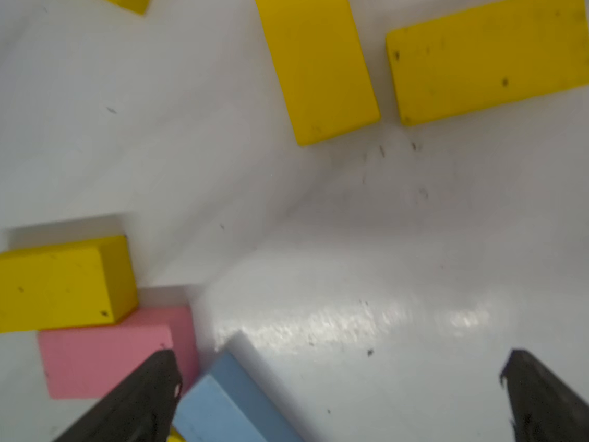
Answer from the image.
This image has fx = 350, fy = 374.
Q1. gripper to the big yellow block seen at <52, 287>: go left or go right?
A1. Left.

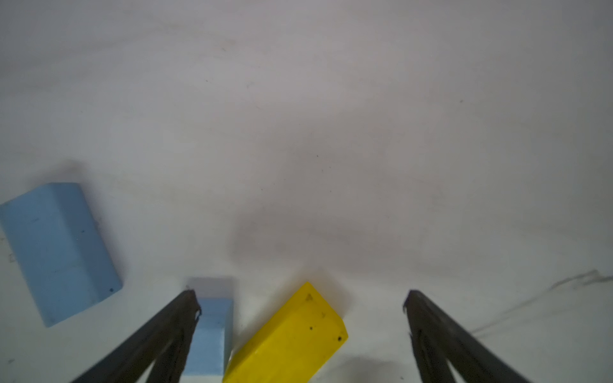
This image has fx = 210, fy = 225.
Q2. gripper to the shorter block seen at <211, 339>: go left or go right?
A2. Left.

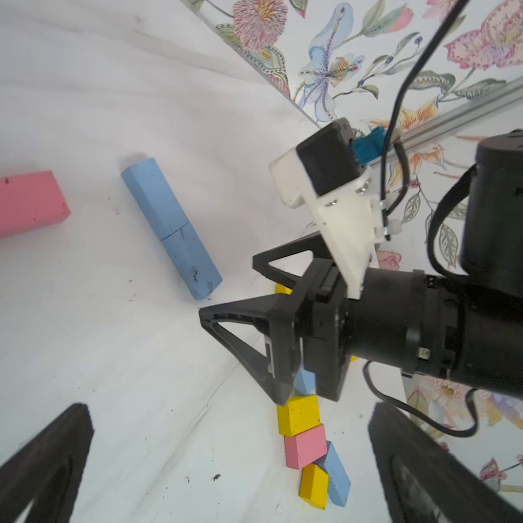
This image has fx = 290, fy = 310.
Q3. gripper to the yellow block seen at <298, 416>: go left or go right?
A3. Right.

